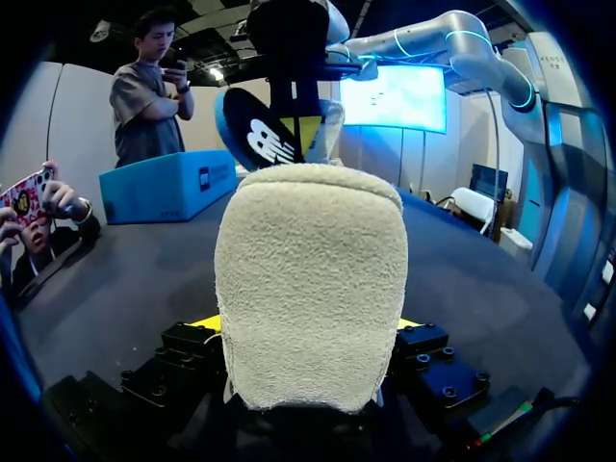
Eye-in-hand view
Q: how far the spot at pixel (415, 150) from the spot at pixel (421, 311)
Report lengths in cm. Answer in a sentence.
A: Between the spot at pixel (415, 150) and the spot at pixel (421, 311), the distance is 227.0 cm.
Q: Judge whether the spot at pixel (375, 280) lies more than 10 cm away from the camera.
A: No
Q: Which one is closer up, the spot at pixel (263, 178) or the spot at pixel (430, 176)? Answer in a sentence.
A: Comparing the spot at pixel (263, 178) with the spot at pixel (430, 176), the nearer to the camera is the spot at pixel (263, 178).
